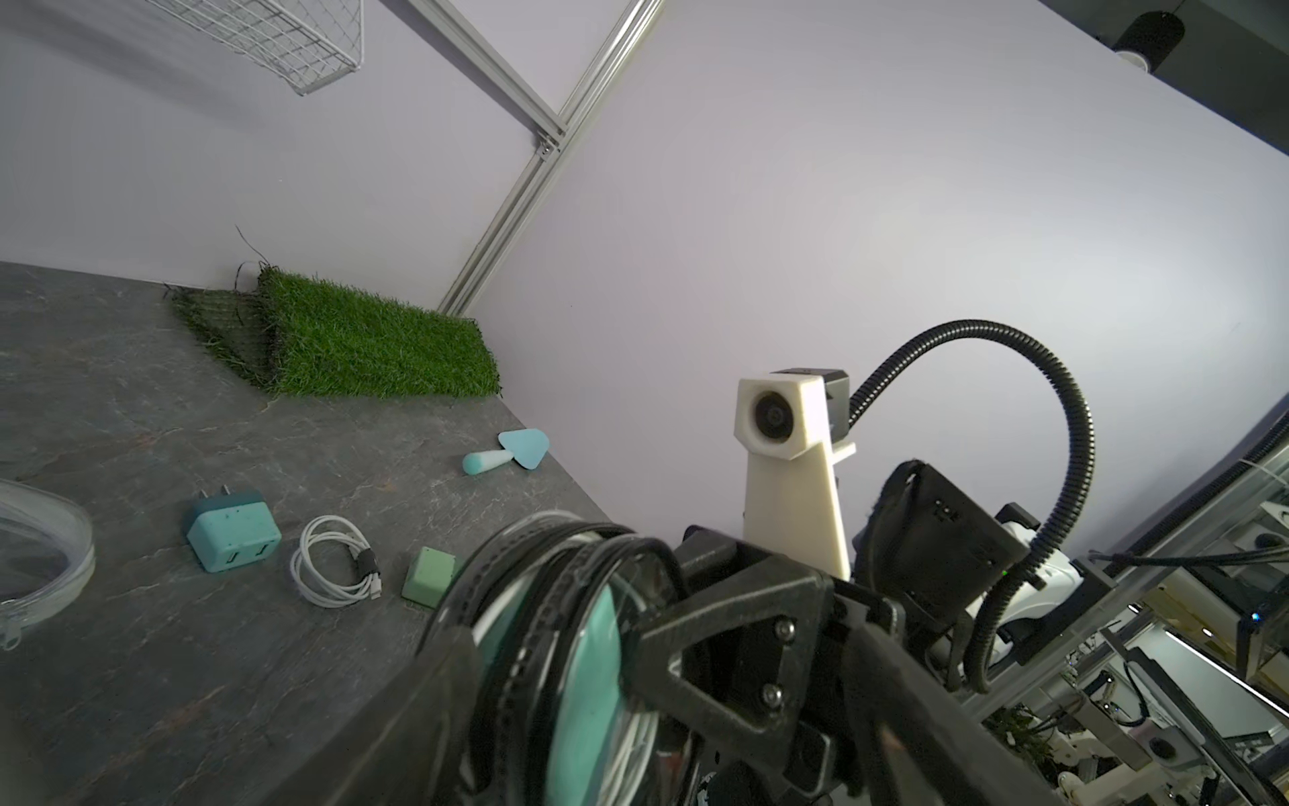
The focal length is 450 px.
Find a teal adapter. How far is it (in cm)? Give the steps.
Position in the image: (230, 530)
Edges: (214, 496), (246, 564)
Size in pixels = √((246 - 214)² + (564 - 496)²) = 75 px
True size ≈ 5.1 cm
Depth = focal length × true size / size in pixels = 450 × 5.1 / 75 = 30.6 cm
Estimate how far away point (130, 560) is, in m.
0.293
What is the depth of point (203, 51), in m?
0.415
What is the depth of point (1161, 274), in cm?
59.0
